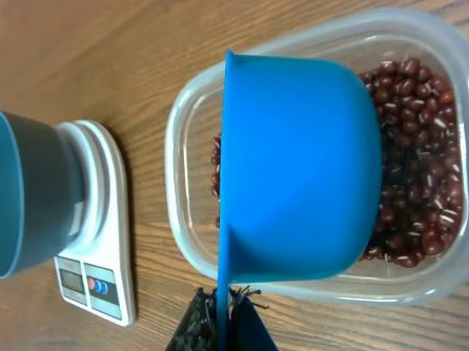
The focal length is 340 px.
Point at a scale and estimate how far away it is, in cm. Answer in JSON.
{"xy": [94, 261], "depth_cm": 37.5}
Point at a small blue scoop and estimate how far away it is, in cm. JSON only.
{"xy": [300, 179], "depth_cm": 9.6}
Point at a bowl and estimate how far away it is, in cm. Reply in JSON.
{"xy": [365, 38], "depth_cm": 13.6}
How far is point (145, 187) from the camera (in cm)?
34.6
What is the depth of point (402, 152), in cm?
15.1
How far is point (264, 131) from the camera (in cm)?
9.6
